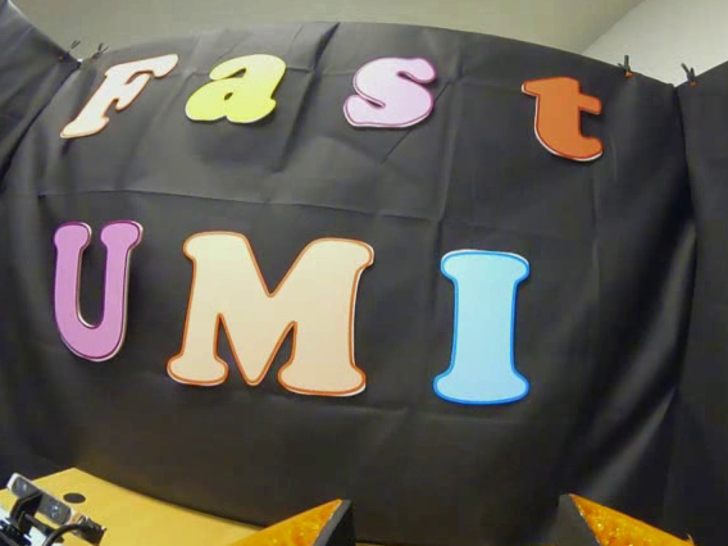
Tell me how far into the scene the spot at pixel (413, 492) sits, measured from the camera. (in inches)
25.5 in.

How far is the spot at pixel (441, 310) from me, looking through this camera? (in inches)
28.9 in.

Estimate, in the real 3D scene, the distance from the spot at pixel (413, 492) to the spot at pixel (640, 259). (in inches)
27.9 in.

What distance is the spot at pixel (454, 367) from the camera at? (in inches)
27.5 in.

